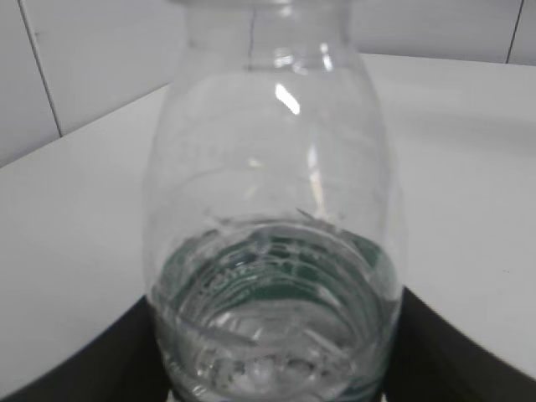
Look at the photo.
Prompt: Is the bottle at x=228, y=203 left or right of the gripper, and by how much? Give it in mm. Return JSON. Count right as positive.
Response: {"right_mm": -32}

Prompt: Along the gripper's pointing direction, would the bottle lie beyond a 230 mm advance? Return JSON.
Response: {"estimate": false}

